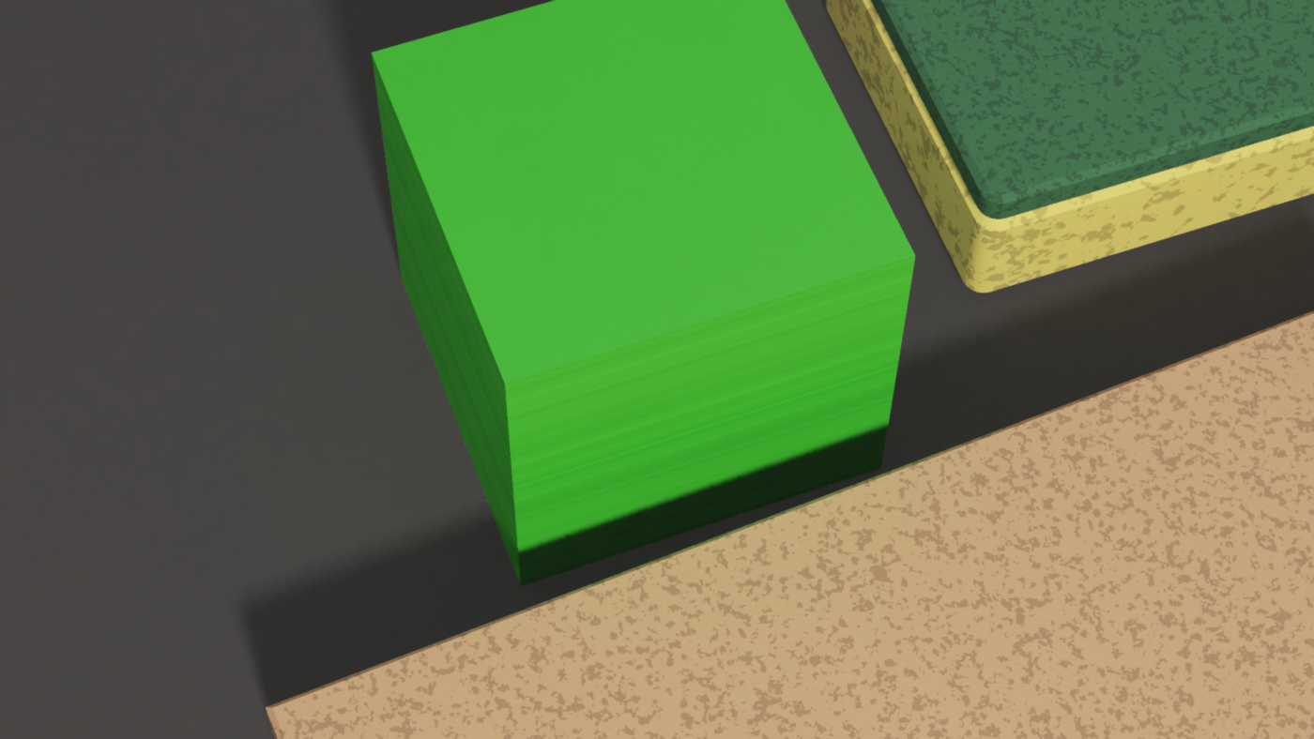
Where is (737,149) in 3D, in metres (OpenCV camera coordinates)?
(0.011, -0.029, 0.353)

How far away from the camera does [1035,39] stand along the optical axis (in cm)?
40.0

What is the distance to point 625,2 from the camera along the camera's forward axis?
0.37m

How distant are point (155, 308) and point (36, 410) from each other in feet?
0.08

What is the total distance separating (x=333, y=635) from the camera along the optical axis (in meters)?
0.38

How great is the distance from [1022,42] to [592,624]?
4.49 inches

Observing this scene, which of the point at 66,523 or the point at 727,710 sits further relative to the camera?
the point at 66,523

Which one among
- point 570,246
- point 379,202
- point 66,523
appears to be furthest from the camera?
point 379,202

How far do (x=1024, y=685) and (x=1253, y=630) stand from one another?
3.2cm

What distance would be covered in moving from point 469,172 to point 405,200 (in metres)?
0.03

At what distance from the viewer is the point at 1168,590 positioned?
35.6 cm

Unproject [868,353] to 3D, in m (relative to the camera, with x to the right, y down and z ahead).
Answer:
(0.029, -0.002, 0.362)

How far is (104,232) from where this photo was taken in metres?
0.41

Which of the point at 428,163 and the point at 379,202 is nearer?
the point at 428,163

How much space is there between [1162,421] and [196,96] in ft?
0.53

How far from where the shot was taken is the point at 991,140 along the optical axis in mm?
391

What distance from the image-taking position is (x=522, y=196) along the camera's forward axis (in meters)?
0.35

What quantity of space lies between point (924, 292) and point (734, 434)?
0.181ft

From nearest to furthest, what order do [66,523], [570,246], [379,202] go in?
[570,246] → [66,523] → [379,202]

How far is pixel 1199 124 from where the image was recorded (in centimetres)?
39.2

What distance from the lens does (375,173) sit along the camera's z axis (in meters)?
0.42

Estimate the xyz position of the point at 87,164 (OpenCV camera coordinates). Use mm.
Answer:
(-89, -32, 420)

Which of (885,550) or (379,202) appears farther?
(379,202)
